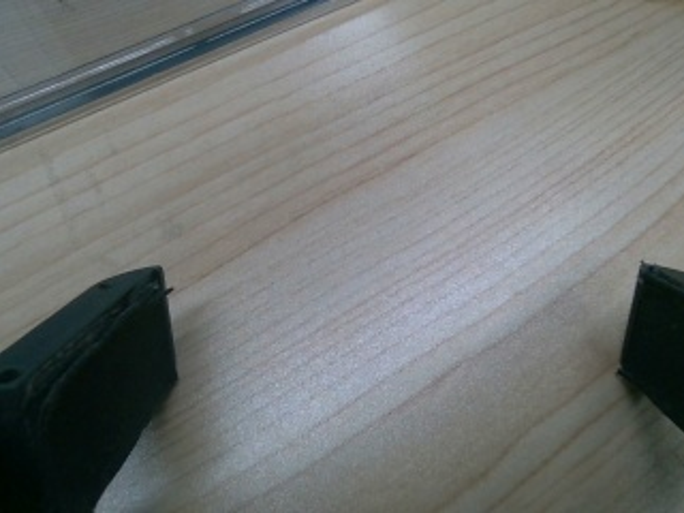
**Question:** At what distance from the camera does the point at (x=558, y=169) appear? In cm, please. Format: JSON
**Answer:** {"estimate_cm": 11.7}

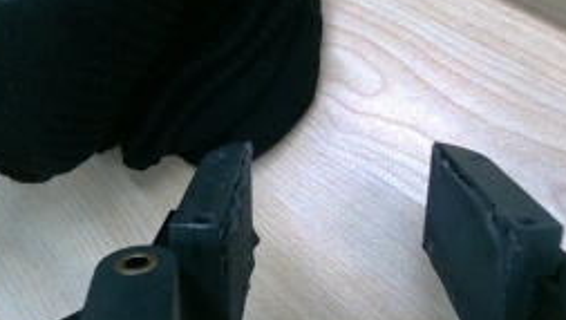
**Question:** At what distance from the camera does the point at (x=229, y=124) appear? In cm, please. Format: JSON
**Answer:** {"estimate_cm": 13.7}

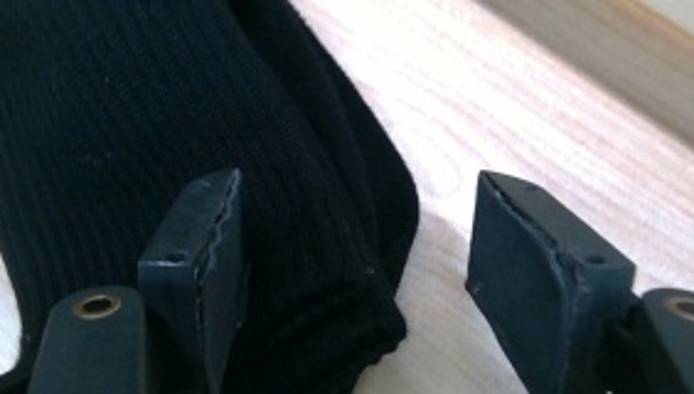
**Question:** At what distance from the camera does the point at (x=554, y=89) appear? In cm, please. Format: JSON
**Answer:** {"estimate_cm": 13.7}

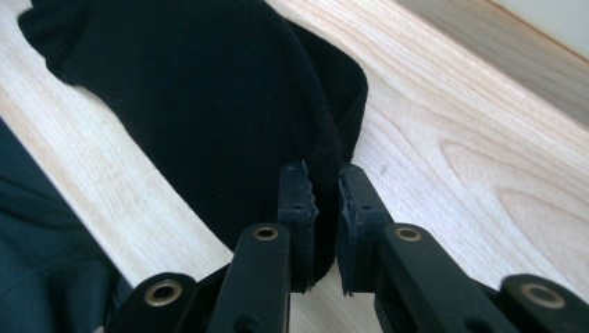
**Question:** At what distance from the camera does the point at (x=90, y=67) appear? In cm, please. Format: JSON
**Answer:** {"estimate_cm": 13.2}

